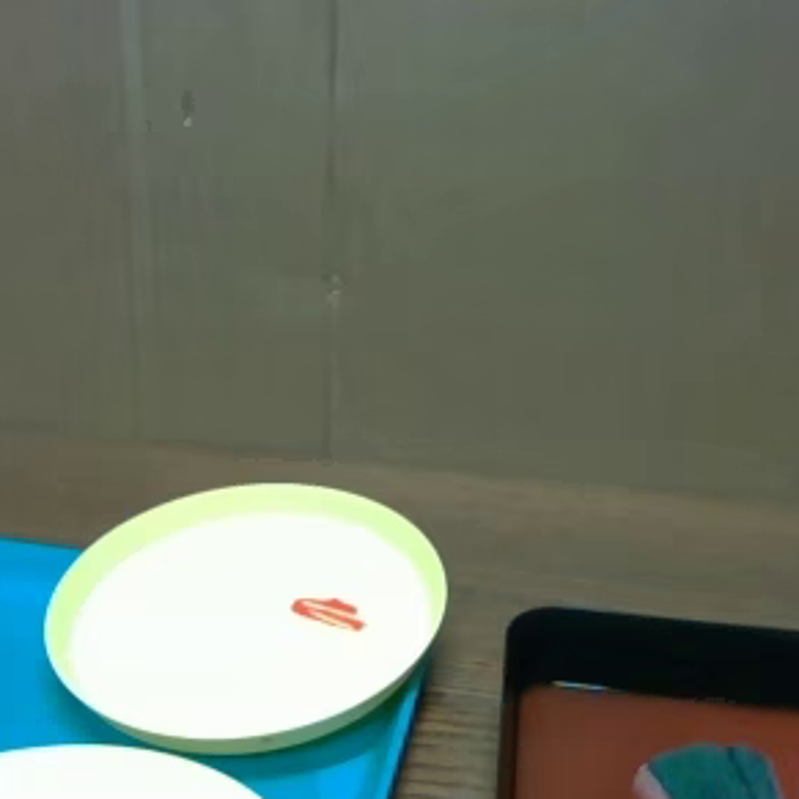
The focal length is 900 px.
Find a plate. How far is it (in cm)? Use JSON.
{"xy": [240, 621], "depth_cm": 43.0}
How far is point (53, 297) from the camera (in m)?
0.649
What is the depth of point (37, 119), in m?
0.601
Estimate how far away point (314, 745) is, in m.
0.368
